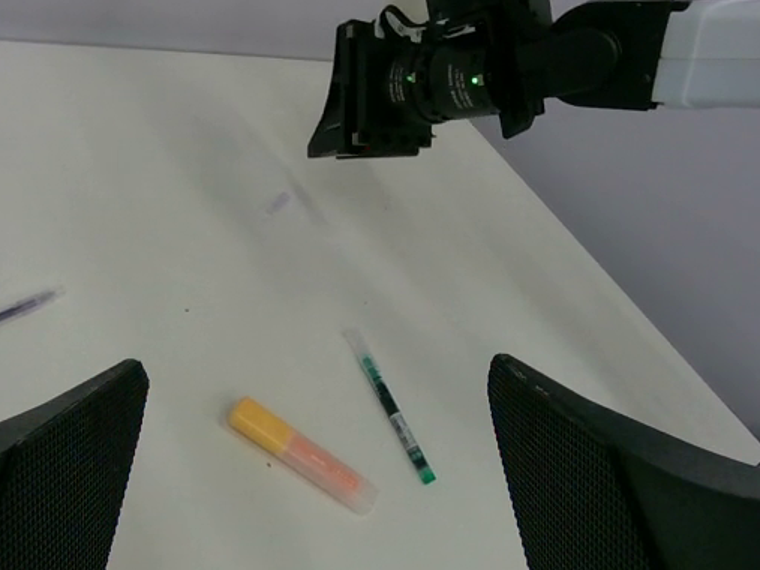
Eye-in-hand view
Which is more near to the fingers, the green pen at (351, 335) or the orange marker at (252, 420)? the orange marker
